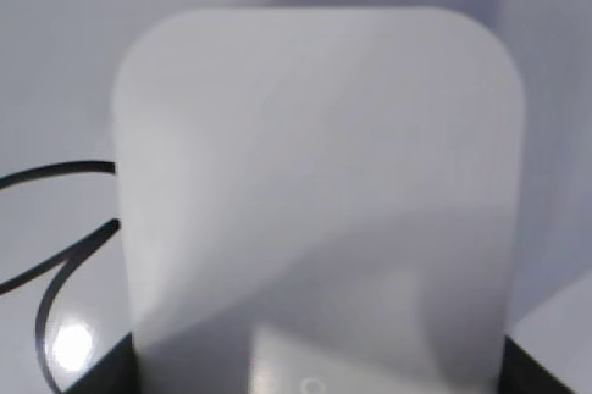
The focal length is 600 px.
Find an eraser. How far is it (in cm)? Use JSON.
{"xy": [317, 272], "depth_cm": 9.4}
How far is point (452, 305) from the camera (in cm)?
9.5
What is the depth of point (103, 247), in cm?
12.7
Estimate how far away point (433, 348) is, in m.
0.10
